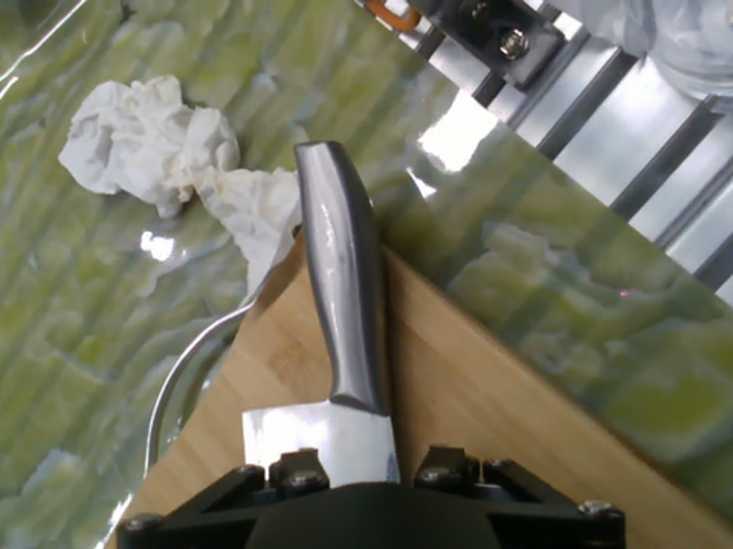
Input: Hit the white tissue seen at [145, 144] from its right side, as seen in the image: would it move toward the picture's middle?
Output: no
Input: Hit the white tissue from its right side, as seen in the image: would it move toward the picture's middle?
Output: no
